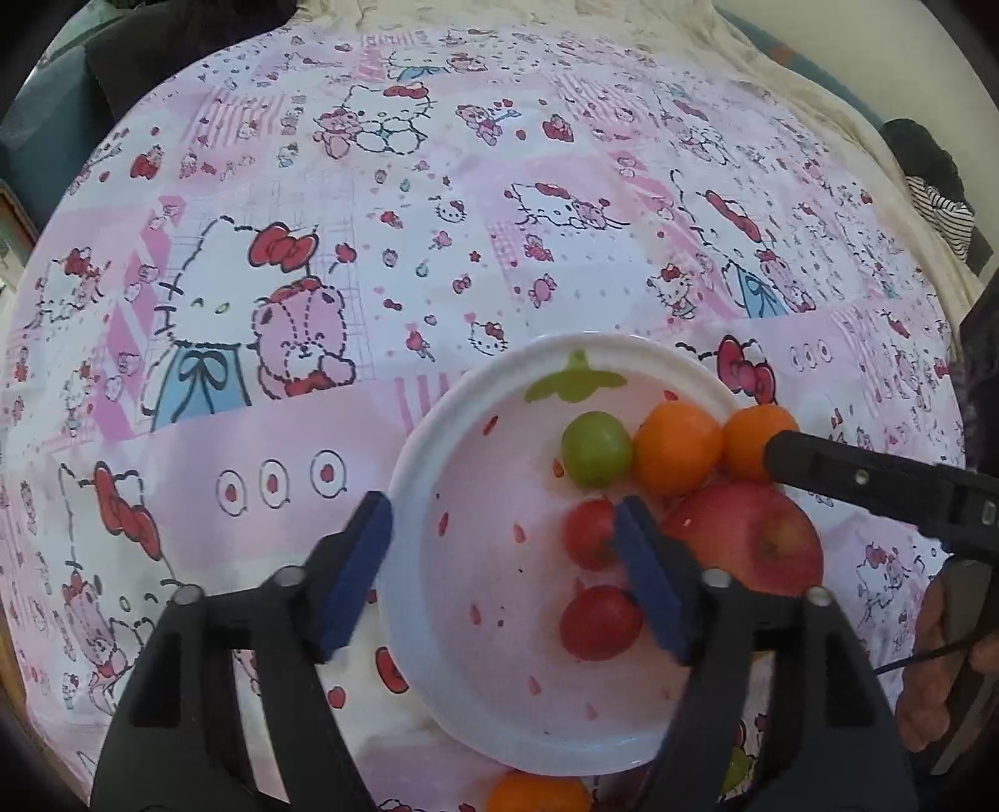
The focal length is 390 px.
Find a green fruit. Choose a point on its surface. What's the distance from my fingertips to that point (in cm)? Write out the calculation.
Where the fingertips would meet: at (501, 500), depth ≈ 13.1 cm
Green fruit: at (594, 441), depth ≈ 15.3 cm
Ahead = object depth - fingertip depth = 15.3 - 13.1 = 2.2 cm
Right of the fingertips ≈ 3.8 cm
Down from the fingertips ≈ -1.8 cm
Distance = √(ahead² + right² + down²) = √(2.2² + 3.8² + (-1.8)²) = 4.7 cm
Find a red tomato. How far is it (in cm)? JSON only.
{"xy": [601, 621], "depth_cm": 12.4}
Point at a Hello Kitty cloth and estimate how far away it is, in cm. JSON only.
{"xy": [320, 223], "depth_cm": 17.7}
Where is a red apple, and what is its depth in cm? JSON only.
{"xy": [740, 528], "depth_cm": 10.9}
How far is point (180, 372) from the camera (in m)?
0.123
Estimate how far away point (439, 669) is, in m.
0.111
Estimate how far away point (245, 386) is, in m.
0.131
